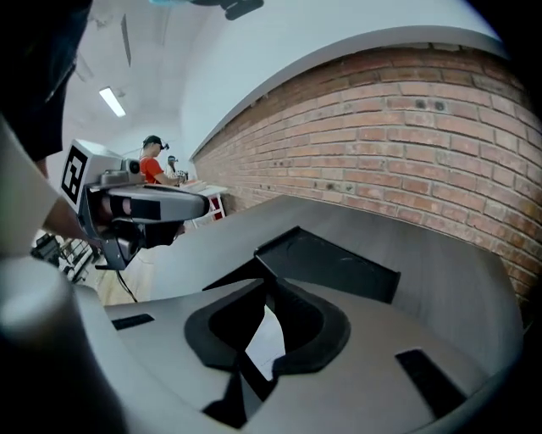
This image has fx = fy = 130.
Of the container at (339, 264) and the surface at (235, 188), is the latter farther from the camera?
Yes
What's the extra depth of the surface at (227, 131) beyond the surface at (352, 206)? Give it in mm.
About 640 millimeters
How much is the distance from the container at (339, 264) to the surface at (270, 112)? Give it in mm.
About 899 millimeters
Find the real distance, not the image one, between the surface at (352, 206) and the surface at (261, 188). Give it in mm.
About 737 millimeters
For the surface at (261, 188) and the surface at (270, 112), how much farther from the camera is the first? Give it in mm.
About 394 millimeters
